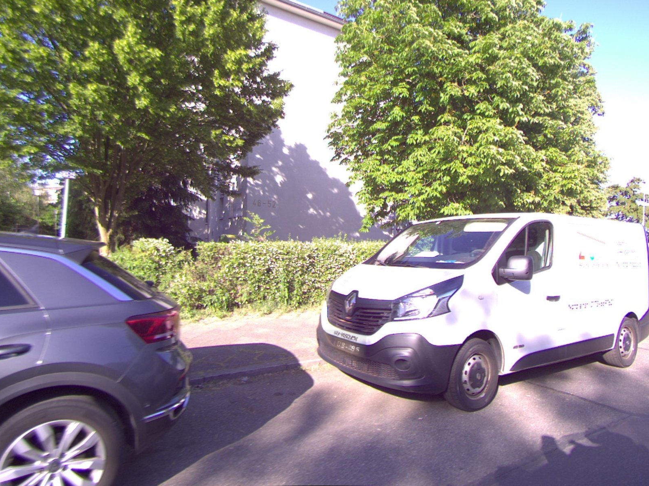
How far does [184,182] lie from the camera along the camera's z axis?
18.3 meters

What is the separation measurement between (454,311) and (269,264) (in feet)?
16.4

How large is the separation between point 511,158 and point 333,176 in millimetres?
12293

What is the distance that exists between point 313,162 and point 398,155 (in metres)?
8.32

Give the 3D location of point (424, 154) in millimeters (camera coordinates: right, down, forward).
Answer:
(2861, -2428, 11419)

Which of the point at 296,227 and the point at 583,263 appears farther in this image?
the point at 296,227

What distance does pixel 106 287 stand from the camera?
7.75ft

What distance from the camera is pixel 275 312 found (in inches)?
300

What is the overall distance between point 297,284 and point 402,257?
14.0ft

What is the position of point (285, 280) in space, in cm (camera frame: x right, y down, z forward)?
(-80, 75, 816)

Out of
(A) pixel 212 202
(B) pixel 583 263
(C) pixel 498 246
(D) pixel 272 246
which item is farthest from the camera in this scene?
(A) pixel 212 202

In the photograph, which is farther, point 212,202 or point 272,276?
point 212,202

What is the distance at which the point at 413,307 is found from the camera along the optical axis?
142 inches

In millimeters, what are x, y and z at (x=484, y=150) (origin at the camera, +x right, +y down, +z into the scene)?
(3464, -1925, 8703)

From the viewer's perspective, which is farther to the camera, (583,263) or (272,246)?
(272,246)

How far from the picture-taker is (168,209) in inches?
658

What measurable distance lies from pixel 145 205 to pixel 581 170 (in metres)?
15.3

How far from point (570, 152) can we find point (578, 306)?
7904 millimetres

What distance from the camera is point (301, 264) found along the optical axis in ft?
27.5

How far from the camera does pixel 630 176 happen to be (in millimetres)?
45379

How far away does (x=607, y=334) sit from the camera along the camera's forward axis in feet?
16.9

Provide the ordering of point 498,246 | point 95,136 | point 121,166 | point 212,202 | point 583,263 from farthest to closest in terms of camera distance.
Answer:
1. point 212,202
2. point 121,166
3. point 95,136
4. point 583,263
5. point 498,246

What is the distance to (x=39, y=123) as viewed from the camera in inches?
314
